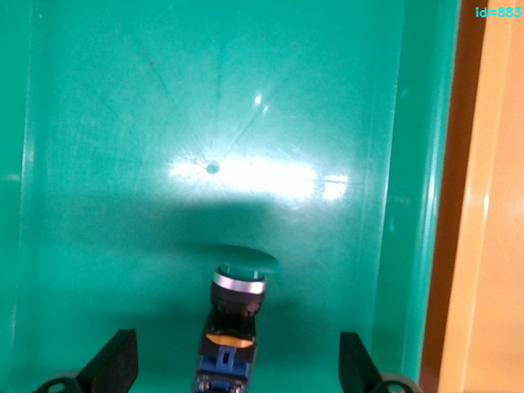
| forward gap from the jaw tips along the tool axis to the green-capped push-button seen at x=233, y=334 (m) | 0.012 |
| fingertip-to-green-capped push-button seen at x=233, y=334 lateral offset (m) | 0.005 left |
